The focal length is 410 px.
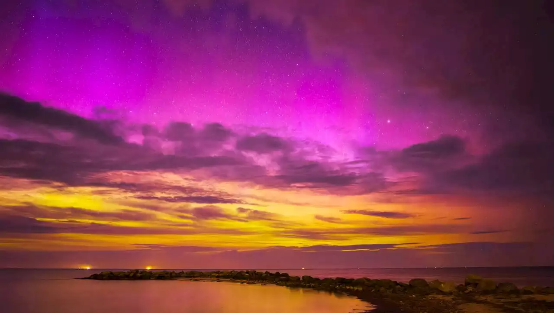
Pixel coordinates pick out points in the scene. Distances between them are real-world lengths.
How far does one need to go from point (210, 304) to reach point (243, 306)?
11.1 feet

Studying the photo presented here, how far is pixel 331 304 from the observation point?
30.0m

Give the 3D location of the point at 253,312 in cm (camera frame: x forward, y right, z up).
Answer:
(2609, -150, -997)

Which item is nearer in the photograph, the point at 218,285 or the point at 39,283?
the point at 218,285

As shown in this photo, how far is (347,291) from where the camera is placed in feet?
136

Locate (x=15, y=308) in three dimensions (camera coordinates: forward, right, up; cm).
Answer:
(3303, -2113, -1223)

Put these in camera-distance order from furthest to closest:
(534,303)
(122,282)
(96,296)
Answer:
(122,282) > (96,296) > (534,303)

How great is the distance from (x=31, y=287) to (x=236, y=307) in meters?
45.5

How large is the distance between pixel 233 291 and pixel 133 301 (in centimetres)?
1132

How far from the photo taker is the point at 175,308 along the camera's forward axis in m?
30.0

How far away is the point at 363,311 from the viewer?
24734mm

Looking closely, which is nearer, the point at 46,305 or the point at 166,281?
the point at 46,305

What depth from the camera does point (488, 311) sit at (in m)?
24.2

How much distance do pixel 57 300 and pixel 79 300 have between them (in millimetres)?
2295

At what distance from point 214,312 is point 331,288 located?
2122cm

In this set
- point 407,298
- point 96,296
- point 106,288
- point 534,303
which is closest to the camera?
point 534,303

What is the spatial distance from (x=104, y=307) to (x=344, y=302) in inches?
727

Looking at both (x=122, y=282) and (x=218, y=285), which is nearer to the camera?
(x=218, y=285)

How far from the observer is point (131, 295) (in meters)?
42.2

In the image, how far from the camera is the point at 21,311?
30.6 metres

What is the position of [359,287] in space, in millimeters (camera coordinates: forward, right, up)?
(44250, 8919, -14139)

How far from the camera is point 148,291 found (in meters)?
46.5

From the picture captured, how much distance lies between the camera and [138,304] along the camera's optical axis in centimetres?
3353
